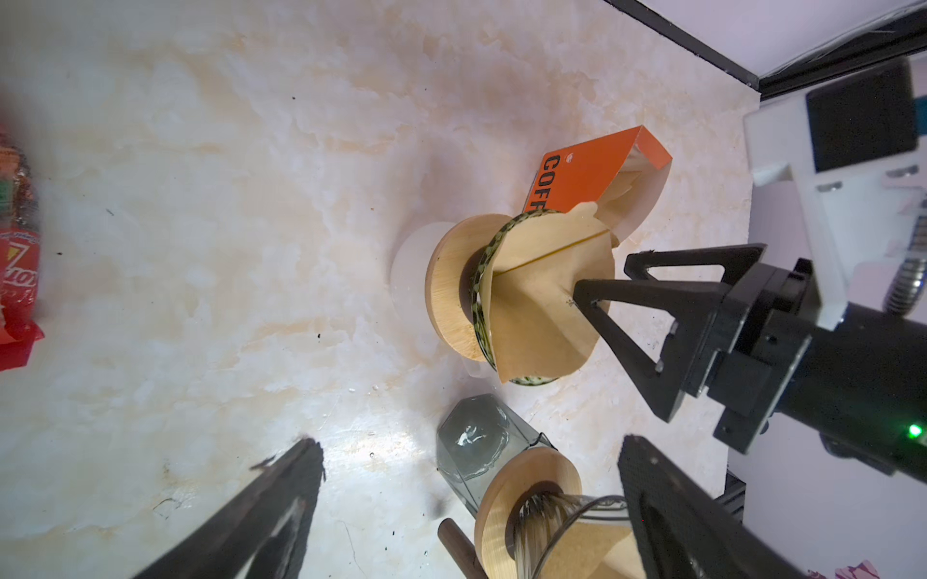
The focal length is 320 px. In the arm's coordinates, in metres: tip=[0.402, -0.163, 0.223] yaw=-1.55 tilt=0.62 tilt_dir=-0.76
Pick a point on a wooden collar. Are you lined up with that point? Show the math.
Wooden collar: at (452, 285)
Spot straight below the gripper: (355, 328)
Error right in the picture ≈ 0.048 m
Error up in the picture ≈ 0.040 m
Picture right, in the arm's axes = (cos(yaw), sin(yaw)) = (cos(-1.55), sin(-1.55)) = (0.021, -1.000)
Picture up, in the arm's axes = (-sin(yaw), cos(yaw)) = (1.000, 0.021)
Move = error right × picture right + error up × picture up = 0.048 × (0.021, -1.000) + 0.040 × (1.000, 0.021) = (0.041, -0.047) m
New position = tip + move = (0.402, -0.163) + (0.041, -0.047) = (0.443, -0.210) m
Length of the move = √(0.041² + (-0.047)²) = 0.062 m
Lined up (within 0.02 m)? 0.062 ≥ 0.02, so no
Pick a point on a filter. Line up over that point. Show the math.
Filter: at (541, 300)
Spot straight below the gripper: (355, 328)
Error right in the picture ≈ 0.104 m
Error up in the picture ≈ 0.031 m
Picture right, in the arm's axes = (cos(yaw), sin(yaw)) = (cos(-1.55), sin(-1.55)) = (0.021, -1.000)
Picture up, in the arm's axes = (-sin(yaw), cos(yaw)) = (1.000, 0.021)
Move = error right × picture right + error up × picture up = 0.104 × (0.021, -1.000) + 0.031 × (1.000, 0.021) = (0.033, -0.103) m
New position = tip + move = (0.402, -0.163) + (0.033, -0.103) = (0.435, -0.266) m
Length of the move = √(0.033² + (-0.103)²) = 0.108 m
Lined up already (within 0.02 m)? 0.108 ≥ 0.02, so no
